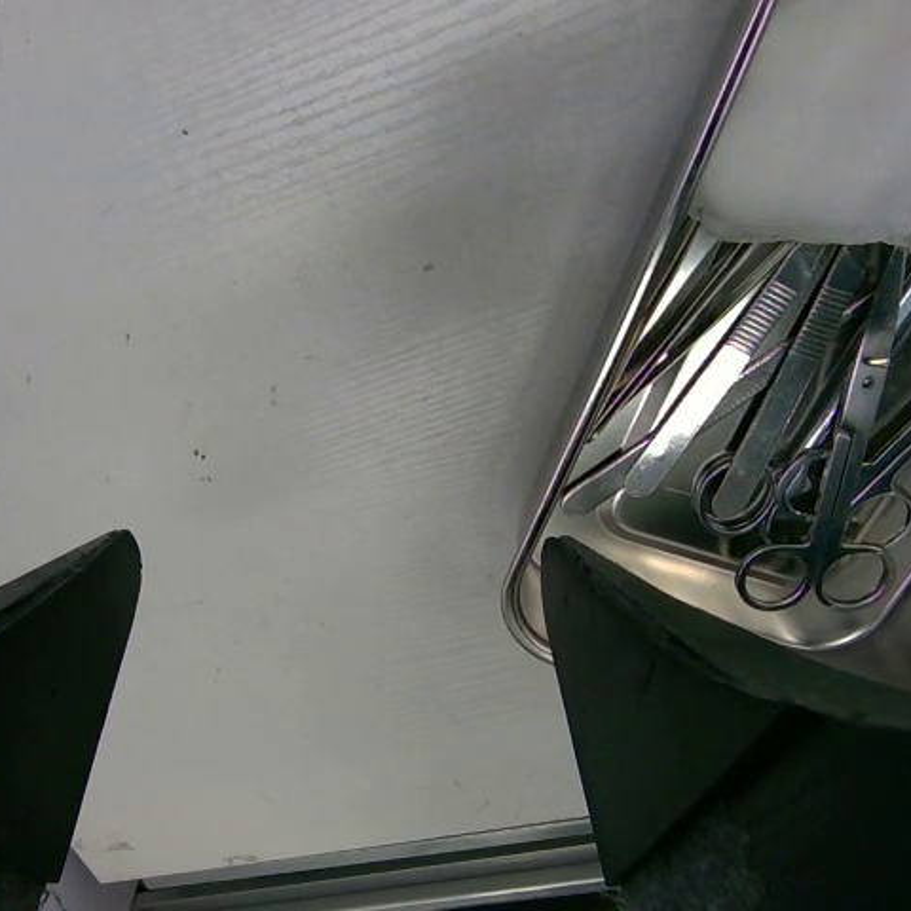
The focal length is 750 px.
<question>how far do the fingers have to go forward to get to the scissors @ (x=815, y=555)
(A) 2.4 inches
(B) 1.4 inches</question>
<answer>(A)</answer>
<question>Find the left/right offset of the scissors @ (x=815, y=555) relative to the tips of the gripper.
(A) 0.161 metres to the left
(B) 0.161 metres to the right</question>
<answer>(B)</answer>
